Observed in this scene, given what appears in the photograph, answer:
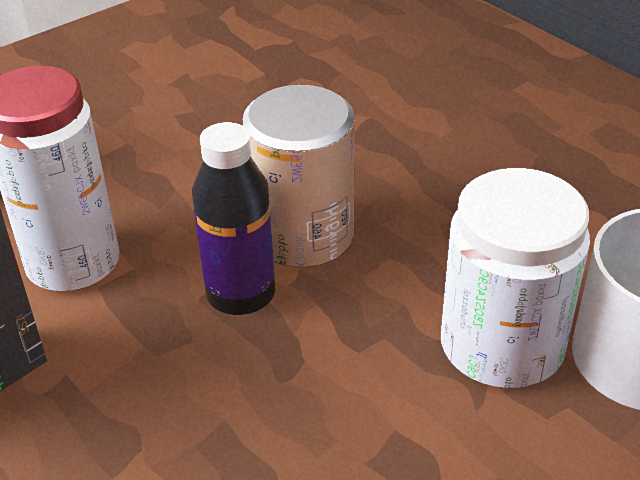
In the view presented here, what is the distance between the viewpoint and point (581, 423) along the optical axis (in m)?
0.587

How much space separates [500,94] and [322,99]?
25.4cm

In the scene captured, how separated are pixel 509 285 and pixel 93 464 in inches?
10.31

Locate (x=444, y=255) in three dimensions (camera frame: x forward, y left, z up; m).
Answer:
(0.701, -0.089, -0.011)

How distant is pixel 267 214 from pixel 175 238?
122 mm

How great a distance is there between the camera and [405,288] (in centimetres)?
67.6

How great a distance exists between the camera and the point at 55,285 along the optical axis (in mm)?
669

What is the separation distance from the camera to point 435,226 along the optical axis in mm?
725

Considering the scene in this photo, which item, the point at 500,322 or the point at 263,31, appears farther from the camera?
the point at 263,31

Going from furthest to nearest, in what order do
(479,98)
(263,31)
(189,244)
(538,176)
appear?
1. (263,31)
2. (479,98)
3. (189,244)
4. (538,176)

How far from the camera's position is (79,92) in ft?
1.984

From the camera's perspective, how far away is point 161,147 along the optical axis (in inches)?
31.69

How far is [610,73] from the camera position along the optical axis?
87.6 cm

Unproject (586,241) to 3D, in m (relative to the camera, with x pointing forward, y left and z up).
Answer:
(0.559, -0.152, -0.001)

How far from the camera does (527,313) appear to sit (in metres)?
0.558

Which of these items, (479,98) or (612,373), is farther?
(479,98)

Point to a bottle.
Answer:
(233,222)

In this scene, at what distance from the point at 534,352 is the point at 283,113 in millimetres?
222
